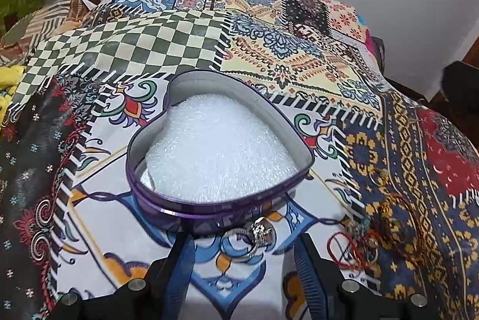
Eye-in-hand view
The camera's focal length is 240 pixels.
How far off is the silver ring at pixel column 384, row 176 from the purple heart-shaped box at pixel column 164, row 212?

Roughly 19.7 centimetres

